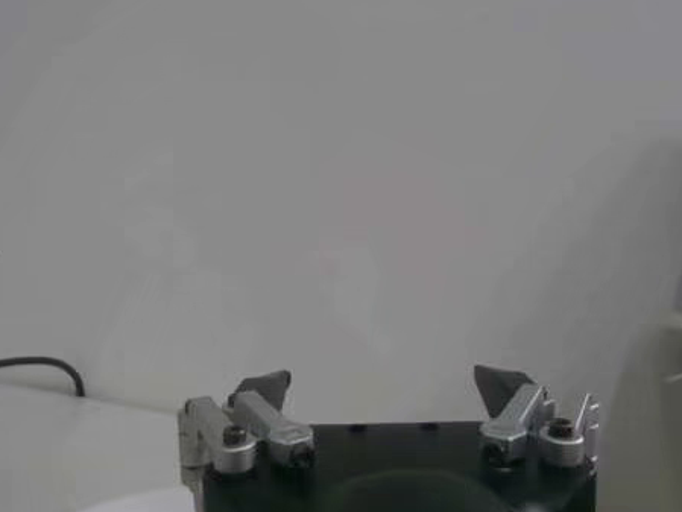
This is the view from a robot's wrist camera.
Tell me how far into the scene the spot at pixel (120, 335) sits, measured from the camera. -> It's 53.2cm away.
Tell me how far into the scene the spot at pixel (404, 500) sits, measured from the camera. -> It's 11.5cm away.
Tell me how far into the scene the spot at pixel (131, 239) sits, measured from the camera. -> It's 53.1cm away.
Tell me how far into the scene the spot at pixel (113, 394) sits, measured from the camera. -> It's 53.3cm away.
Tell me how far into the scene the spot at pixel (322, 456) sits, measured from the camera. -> It's 14.7cm away.
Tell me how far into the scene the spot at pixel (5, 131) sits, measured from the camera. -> It's 51.0cm away.
